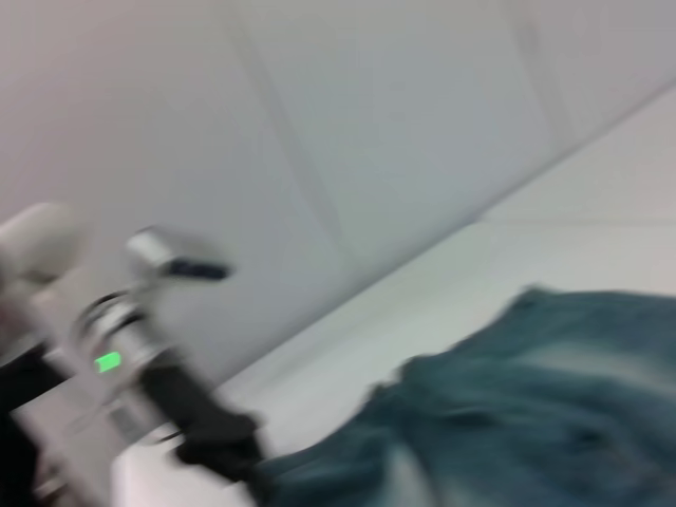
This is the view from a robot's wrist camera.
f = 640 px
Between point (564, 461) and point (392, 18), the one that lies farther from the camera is point (392, 18).
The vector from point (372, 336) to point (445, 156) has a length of 338 mm.
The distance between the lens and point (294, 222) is 915 mm.
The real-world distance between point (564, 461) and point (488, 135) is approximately 671 mm.
